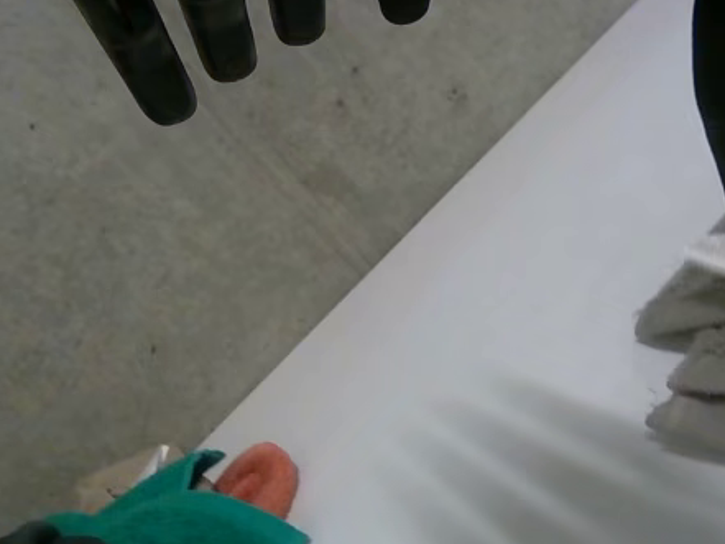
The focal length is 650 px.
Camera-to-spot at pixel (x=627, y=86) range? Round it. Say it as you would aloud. Fifty-seven centimetres.
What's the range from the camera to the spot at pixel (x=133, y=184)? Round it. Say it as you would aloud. Sixty-three centimetres.
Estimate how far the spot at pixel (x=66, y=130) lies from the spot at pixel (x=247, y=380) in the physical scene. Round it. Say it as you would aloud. Twenty-nine centimetres.
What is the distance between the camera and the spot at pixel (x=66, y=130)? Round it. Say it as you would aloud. Sixty-one centimetres.
